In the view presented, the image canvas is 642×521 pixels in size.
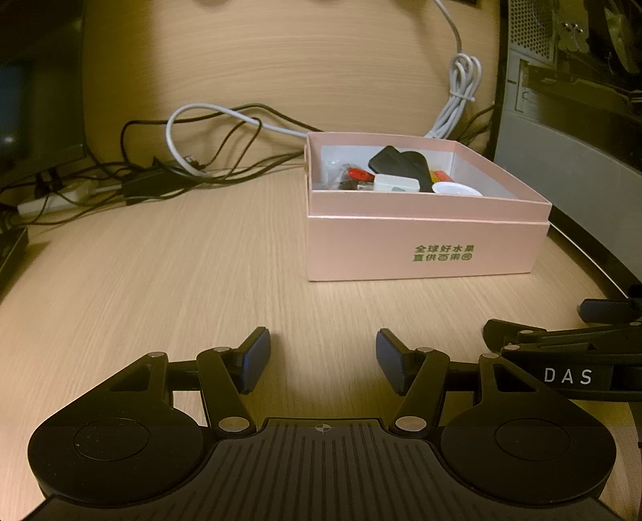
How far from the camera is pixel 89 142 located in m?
0.35

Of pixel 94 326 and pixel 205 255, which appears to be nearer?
pixel 94 326

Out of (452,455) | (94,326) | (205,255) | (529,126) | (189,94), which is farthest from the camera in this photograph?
(189,94)

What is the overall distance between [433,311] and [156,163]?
38.7 centimetres

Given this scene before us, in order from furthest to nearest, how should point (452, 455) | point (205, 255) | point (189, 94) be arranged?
1. point (189, 94)
2. point (205, 255)
3. point (452, 455)

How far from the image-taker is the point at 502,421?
5.4cm

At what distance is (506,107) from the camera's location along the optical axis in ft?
1.06

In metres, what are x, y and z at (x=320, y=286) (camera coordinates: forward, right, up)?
(0.212, -0.002, -0.017)

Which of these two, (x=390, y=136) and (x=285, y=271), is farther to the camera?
(x=390, y=136)

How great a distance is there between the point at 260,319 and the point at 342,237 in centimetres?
7.4

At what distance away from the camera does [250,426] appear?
60 mm

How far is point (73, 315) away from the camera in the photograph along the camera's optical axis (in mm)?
172

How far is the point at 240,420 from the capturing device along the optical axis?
62 millimetres

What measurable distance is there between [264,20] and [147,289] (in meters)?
0.37

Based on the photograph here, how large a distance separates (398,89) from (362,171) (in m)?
0.20

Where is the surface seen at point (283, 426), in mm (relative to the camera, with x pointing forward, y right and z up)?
(60, -9, -37)

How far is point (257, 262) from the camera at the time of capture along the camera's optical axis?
234 millimetres

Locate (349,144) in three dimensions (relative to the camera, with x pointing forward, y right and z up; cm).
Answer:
(33.9, 3.1, 14.1)

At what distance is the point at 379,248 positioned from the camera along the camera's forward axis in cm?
19.9

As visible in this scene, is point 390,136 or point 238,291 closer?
point 238,291

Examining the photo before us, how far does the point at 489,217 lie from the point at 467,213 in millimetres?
20

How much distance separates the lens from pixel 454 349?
6.48 inches

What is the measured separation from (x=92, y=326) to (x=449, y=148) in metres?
0.42
